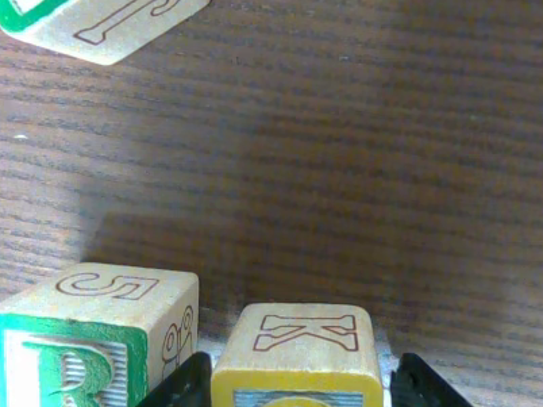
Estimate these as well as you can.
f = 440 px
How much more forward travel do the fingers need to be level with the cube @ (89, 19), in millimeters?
10
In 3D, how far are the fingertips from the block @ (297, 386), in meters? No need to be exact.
0.02
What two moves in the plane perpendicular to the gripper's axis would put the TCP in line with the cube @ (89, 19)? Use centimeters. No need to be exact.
left by 3; up by 7
